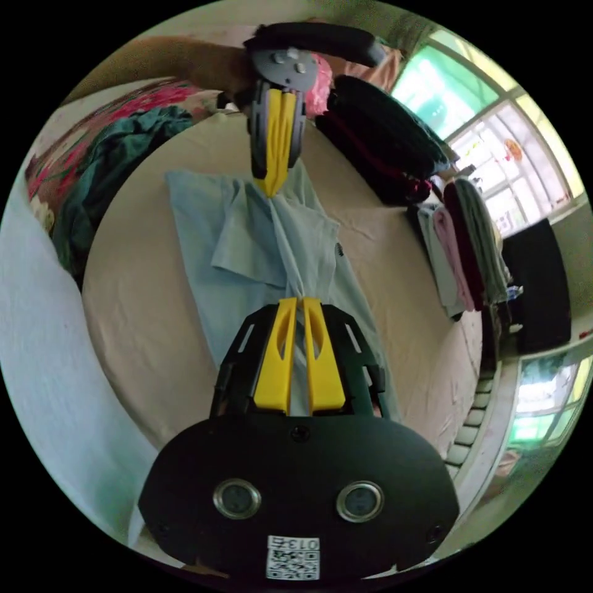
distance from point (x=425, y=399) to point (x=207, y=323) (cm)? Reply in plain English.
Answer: The distance from point (x=425, y=399) to point (x=207, y=323) is 49.8 centimeters.
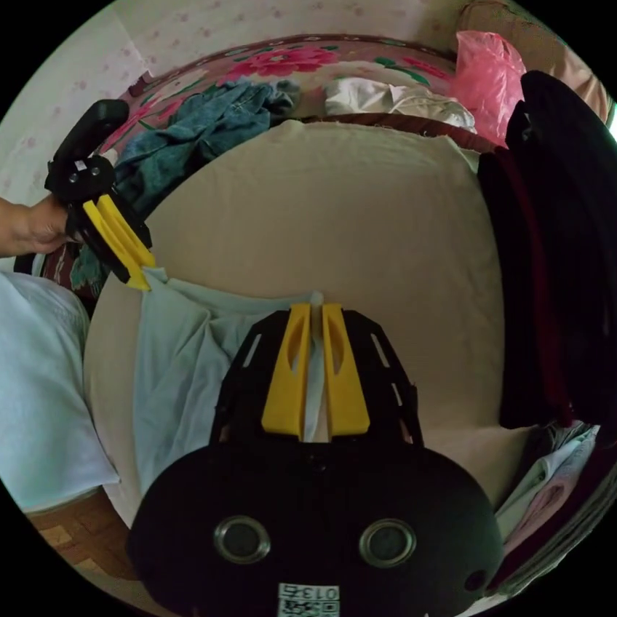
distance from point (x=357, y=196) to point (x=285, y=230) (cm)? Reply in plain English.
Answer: The distance from point (x=357, y=196) to point (x=285, y=230) is 9.1 centimeters.
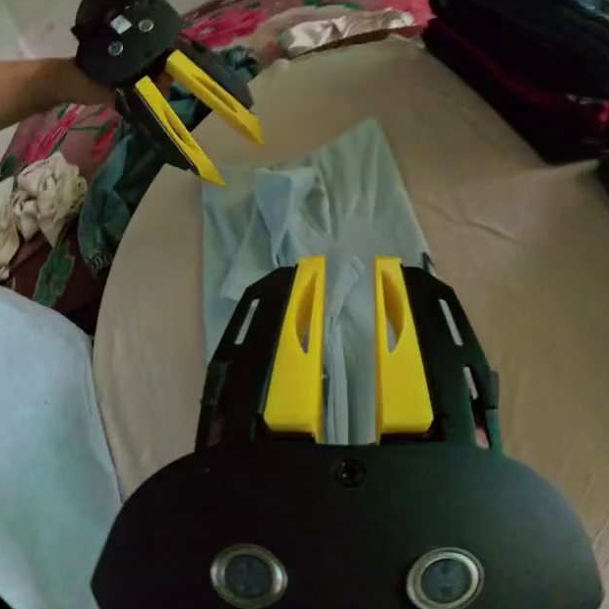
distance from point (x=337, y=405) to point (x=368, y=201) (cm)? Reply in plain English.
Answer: The distance from point (x=337, y=405) to point (x=368, y=201) is 22.1 centimeters.
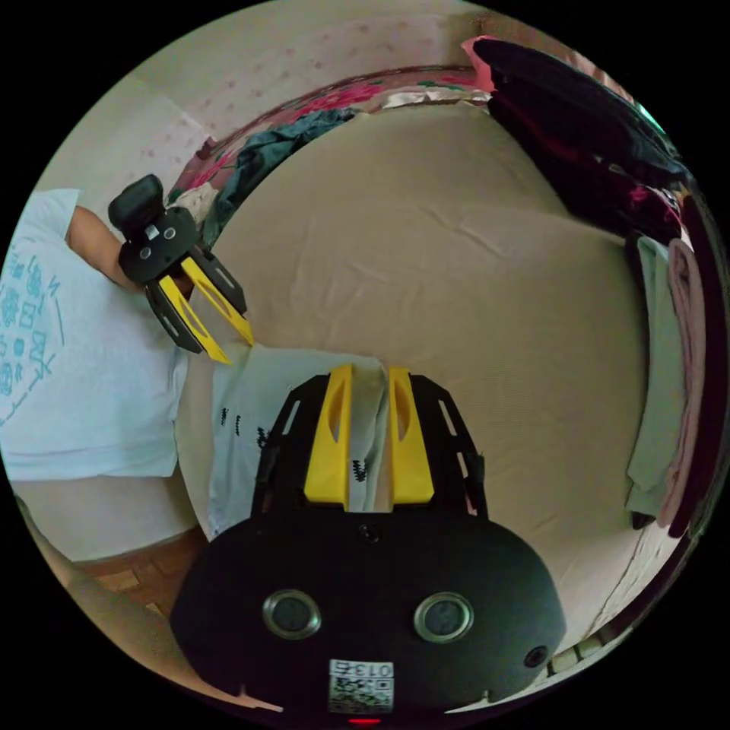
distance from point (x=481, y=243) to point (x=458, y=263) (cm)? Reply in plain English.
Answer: The distance from point (x=481, y=243) to point (x=458, y=263) is 4.1 centimeters.
